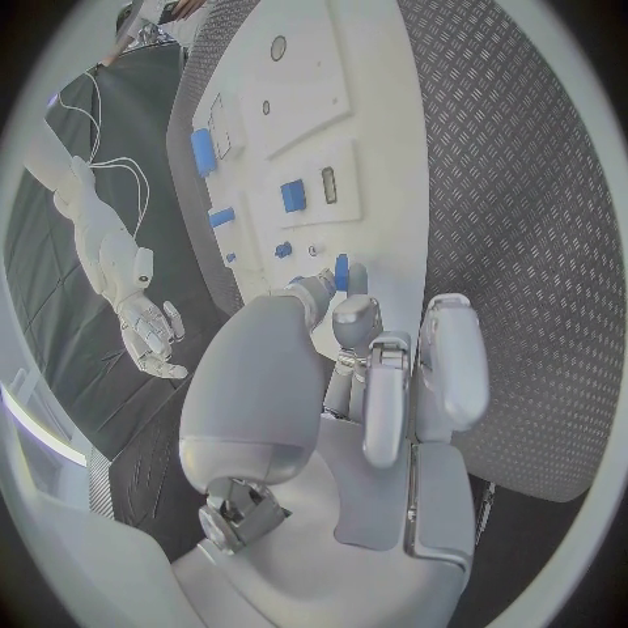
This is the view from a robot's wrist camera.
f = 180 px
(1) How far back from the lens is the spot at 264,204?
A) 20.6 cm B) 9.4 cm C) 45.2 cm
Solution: A)
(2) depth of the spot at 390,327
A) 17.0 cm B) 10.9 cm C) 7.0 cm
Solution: A)
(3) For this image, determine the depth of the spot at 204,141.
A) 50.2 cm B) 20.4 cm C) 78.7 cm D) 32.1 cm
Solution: B)
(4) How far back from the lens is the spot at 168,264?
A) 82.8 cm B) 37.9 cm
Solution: A)
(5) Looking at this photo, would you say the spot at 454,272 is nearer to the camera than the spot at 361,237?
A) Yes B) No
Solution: A)
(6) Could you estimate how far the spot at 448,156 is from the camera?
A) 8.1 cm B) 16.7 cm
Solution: A)
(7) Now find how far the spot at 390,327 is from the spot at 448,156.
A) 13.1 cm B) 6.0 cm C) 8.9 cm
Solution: A)
